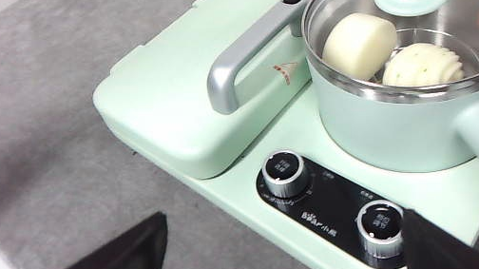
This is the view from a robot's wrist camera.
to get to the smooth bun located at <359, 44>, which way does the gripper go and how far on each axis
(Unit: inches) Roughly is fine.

right: 2 / up: 0 / forward: 9

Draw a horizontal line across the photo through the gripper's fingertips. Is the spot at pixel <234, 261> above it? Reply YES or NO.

NO

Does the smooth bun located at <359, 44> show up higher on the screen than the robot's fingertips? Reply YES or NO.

YES

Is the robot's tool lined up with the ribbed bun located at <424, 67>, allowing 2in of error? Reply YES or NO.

NO

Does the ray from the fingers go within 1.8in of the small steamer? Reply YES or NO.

NO

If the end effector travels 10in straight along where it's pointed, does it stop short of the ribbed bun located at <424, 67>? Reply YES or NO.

NO

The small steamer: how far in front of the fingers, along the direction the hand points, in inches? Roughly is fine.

6

